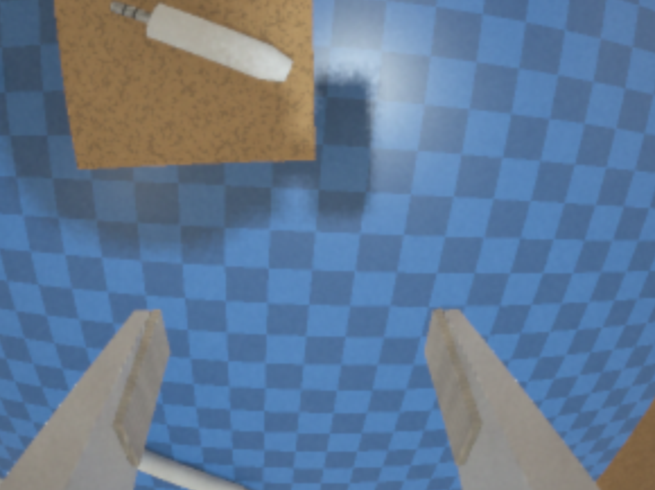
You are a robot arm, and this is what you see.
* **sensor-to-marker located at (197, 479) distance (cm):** 25.2
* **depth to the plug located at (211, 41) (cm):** 11.9
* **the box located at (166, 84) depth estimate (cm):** 13.4
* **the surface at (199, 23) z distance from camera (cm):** 11.8
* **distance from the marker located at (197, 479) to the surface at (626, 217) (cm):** 26.8
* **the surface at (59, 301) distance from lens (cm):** 19.5
